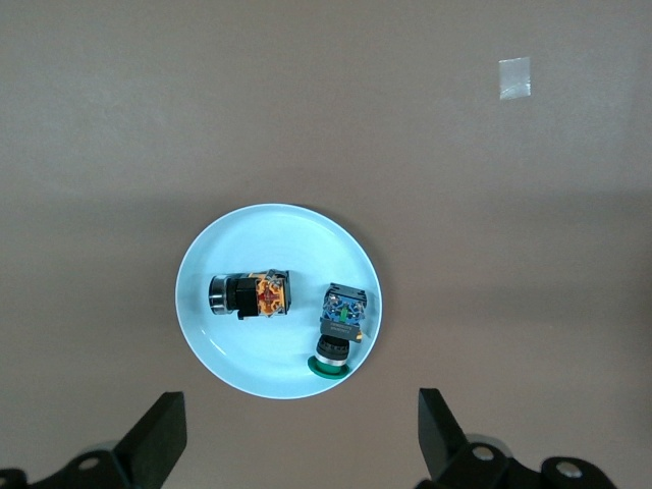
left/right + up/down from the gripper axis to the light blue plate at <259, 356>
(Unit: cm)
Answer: Move 6 cm left and 6 cm down.
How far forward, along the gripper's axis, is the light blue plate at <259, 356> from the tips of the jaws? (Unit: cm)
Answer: Looks like 21 cm.
